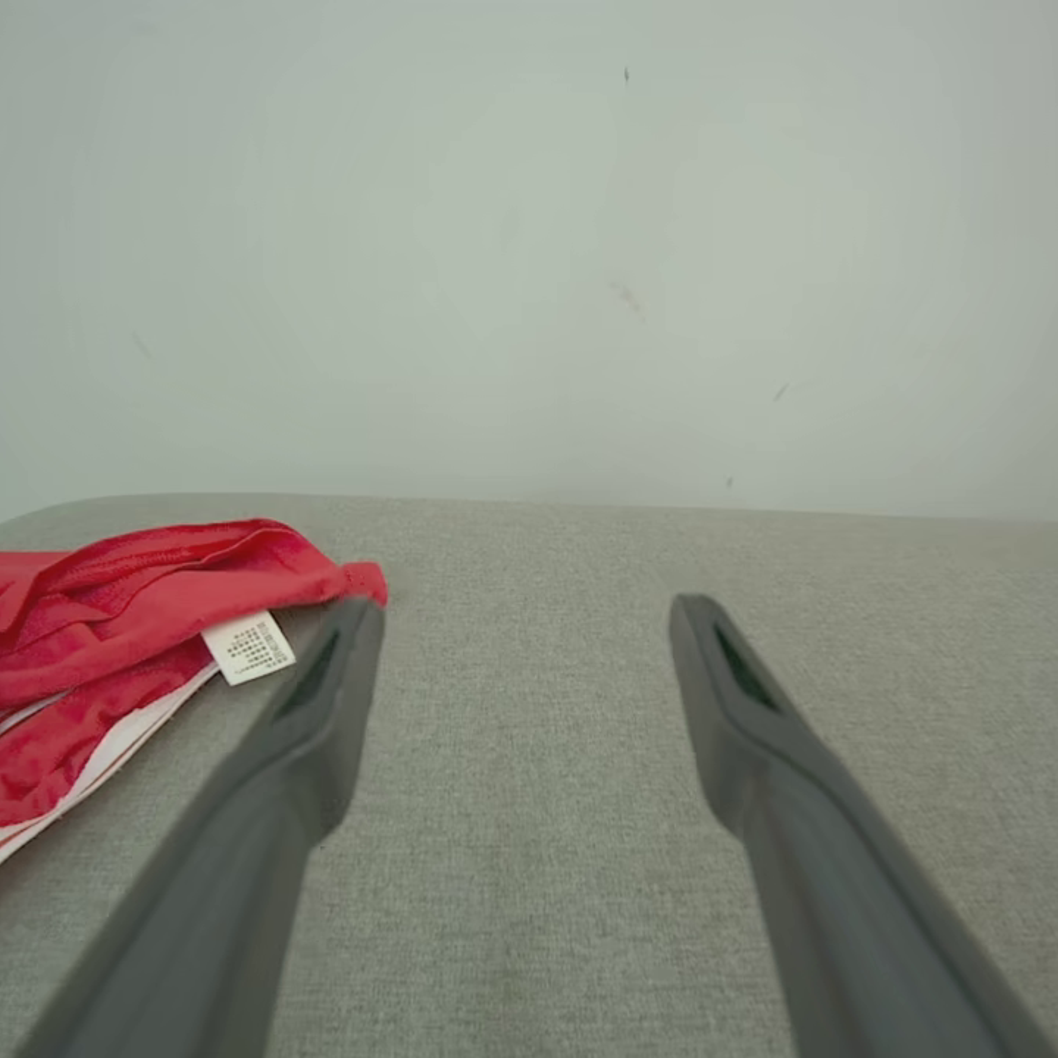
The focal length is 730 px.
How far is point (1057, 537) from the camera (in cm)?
44.6
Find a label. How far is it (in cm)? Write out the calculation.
Location: (249, 647)
Opposite edges: (215, 660), (284, 634)
Size in pixels = sqrt((284 - 215)**2 + (660 - 634)**2) = 74 px
Real size ~ 2.7 cm
Depth = focal length * real size / size in pixels = 730 * 2.7 / 74 = 26.6 cm
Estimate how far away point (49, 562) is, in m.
0.290
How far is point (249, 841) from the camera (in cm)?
6.8
